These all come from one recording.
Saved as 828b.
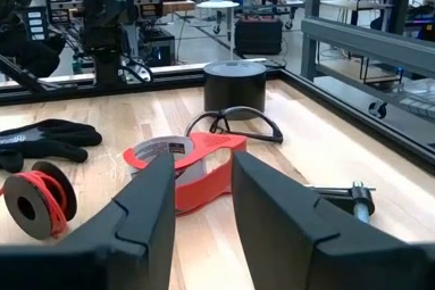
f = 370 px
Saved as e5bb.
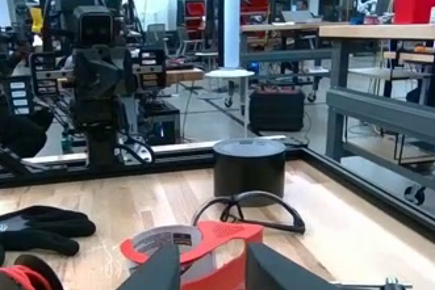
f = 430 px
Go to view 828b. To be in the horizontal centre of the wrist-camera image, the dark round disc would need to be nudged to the right.
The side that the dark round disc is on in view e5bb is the left.
